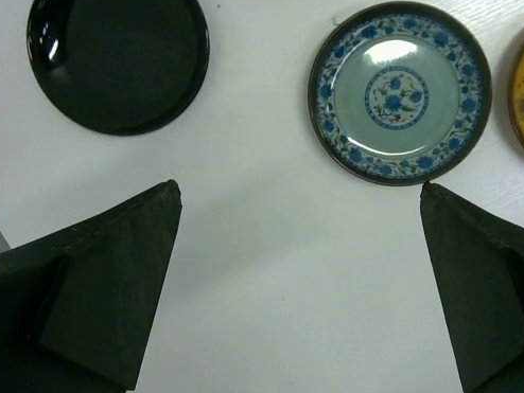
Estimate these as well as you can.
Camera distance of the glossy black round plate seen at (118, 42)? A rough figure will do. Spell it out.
thirty-four centimetres

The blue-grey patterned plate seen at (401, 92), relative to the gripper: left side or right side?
right

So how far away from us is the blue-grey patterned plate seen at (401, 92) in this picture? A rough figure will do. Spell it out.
thirty-five centimetres

